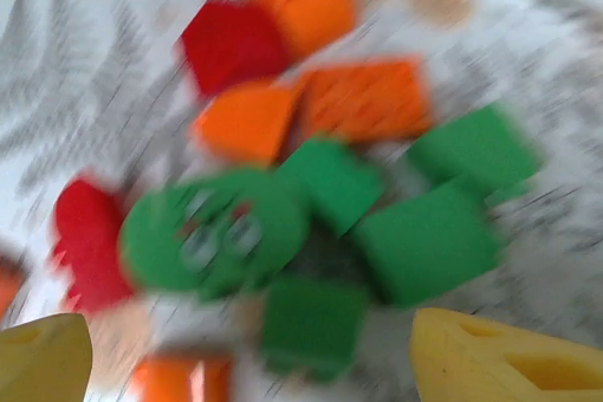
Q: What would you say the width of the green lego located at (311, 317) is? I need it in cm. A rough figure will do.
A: 3 cm
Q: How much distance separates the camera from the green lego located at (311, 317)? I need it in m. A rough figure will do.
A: 0.15 m
